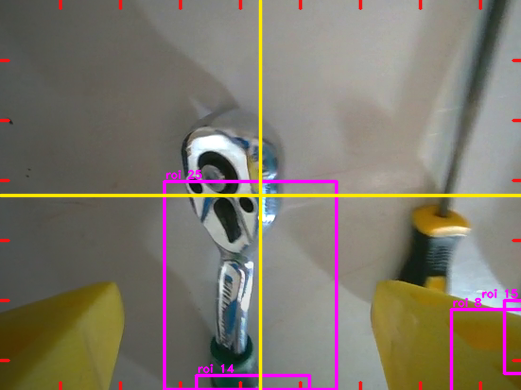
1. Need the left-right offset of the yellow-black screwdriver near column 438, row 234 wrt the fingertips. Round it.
right by 0.06 meters
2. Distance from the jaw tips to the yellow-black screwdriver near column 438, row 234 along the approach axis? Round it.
0.03 meters
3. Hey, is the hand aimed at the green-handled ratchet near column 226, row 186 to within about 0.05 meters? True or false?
true
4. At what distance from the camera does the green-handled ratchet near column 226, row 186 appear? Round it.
0.10 meters
